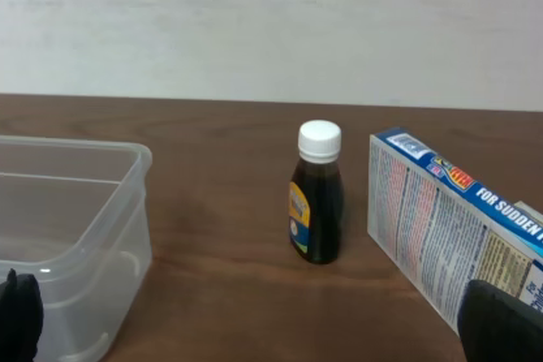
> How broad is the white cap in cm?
Approx. 2.9 cm
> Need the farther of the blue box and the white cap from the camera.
The white cap
